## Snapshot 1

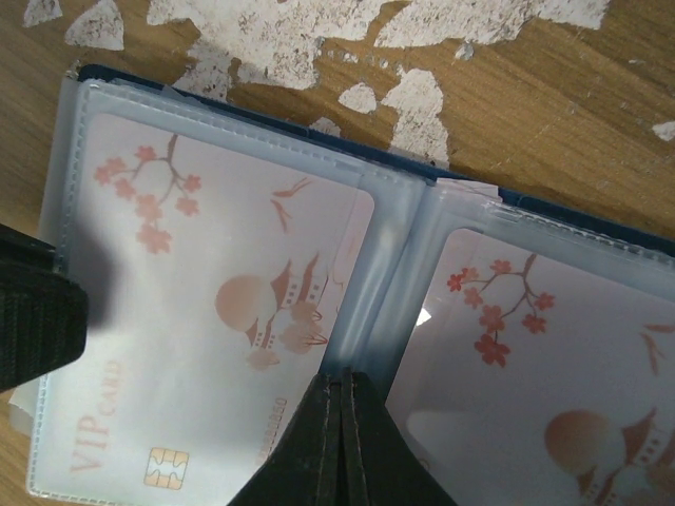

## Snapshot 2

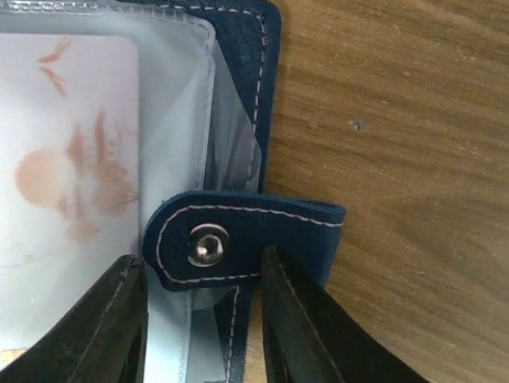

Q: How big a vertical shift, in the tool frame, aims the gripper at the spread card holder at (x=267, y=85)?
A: 4.1 cm up
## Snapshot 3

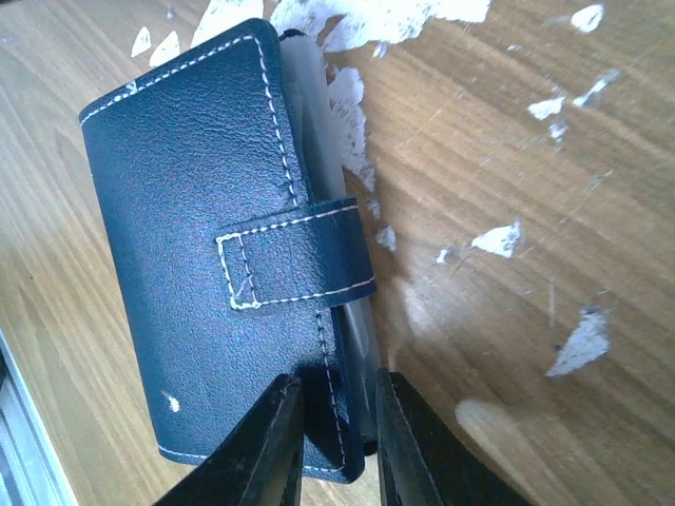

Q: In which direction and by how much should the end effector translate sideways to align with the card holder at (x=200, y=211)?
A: 3.3 cm left
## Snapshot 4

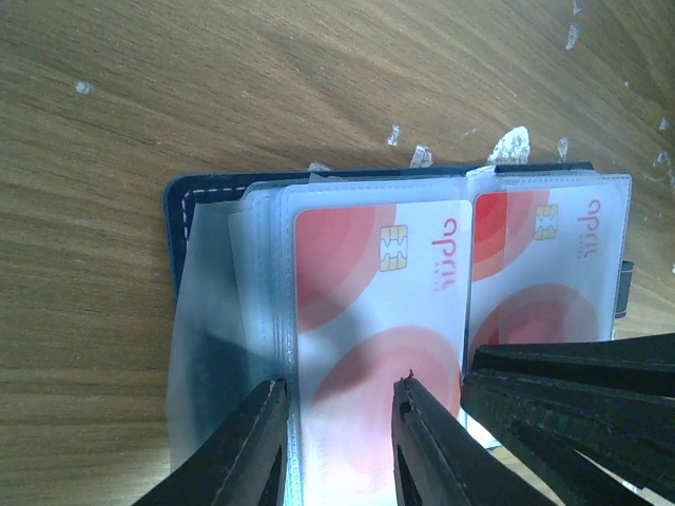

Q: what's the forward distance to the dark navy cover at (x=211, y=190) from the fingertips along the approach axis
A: 1.4 cm
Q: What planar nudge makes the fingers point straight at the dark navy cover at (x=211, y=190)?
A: 2.7 cm left and 4.7 cm up
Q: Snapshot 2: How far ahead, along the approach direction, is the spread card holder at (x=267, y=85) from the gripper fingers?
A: 1.1 cm
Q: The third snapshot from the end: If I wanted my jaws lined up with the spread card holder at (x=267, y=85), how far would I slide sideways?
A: 1.3 cm right
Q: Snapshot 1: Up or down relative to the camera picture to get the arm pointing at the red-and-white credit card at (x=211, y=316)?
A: up
